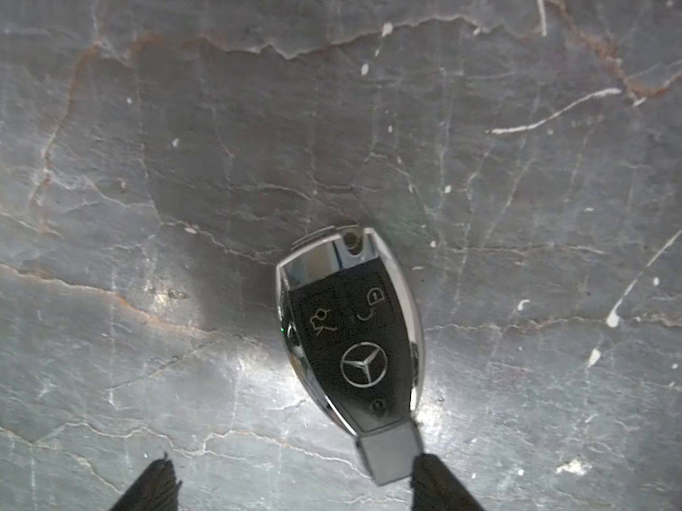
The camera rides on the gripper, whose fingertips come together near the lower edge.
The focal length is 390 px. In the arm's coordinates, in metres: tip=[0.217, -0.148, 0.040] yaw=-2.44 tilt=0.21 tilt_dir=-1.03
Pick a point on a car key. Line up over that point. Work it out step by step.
Car key: at (349, 320)
Where the gripper would land: (290, 408)
Error right in the picture ≈ 0.015 m
Error up in the picture ≈ 0.037 m
Picture right, in the arm's axes = (cos(yaw), sin(yaw)) = (cos(-2.44), sin(-2.44)) = (-0.764, -0.645)
Picture up, in the arm's axes = (-sin(yaw), cos(yaw)) = (0.645, -0.764)
Move = error right × picture right + error up × picture up = 0.015 × (-0.764, -0.645) + 0.037 × (0.645, -0.764) = (0.012, -0.038) m
New position = tip + move = (0.217, -0.148) + (0.012, -0.038) = (0.229, -0.186) m
Length of the move = √(0.012² + (-0.038)²) = 0.040 m
Lined up already (within 0.02 m)? 0.040 ≥ 0.02, so no
